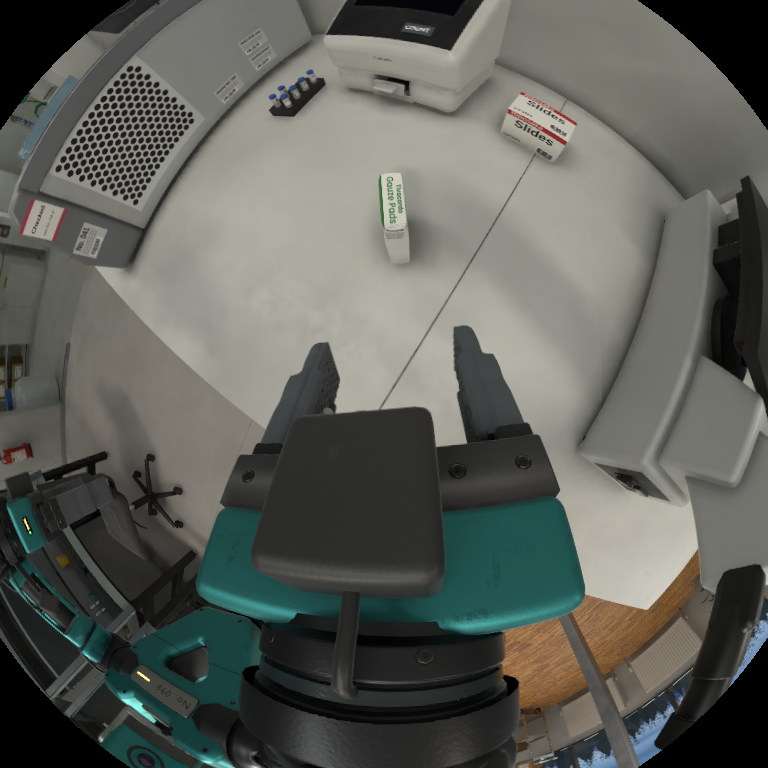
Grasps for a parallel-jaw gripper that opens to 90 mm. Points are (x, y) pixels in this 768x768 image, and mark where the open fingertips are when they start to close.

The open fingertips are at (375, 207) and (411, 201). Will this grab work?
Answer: Yes

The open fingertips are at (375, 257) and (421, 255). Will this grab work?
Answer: No

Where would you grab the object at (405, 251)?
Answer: [[372, 216], [416, 212]]

